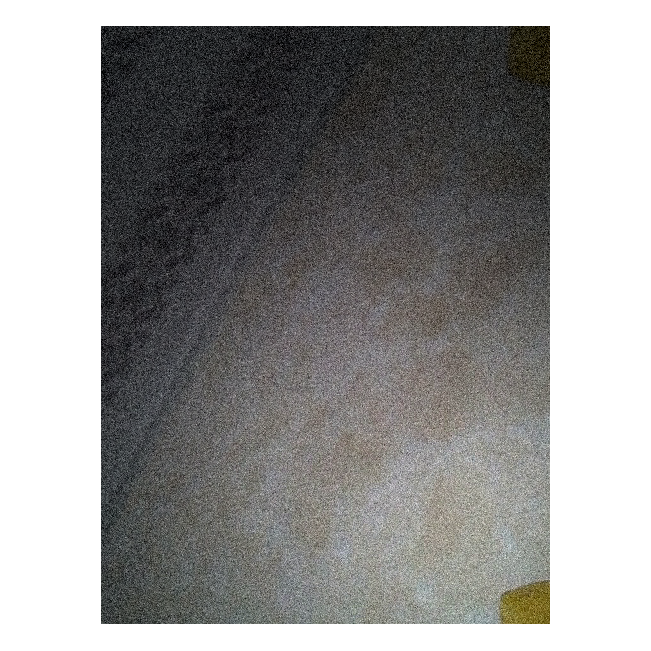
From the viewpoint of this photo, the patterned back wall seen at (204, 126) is 46.9 cm away.
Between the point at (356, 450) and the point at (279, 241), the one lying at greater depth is the point at (279, 241).
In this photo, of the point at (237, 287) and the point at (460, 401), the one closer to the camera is the point at (460, 401).
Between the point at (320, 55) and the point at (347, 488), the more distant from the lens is the point at (320, 55).
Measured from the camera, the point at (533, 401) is 30.8 cm away.
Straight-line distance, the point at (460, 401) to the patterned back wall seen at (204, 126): 33.9 cm.
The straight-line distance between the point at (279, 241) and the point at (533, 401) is 28.4 cm.
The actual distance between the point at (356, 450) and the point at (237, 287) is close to 22.0 cm.
